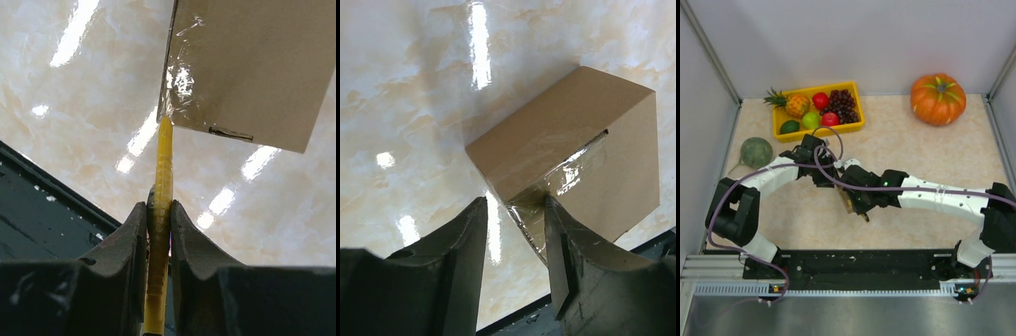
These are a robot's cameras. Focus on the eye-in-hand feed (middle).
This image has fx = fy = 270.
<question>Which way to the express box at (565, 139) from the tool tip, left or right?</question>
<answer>right</answer>
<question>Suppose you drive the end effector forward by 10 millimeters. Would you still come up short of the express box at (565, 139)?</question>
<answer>Yes</answer>
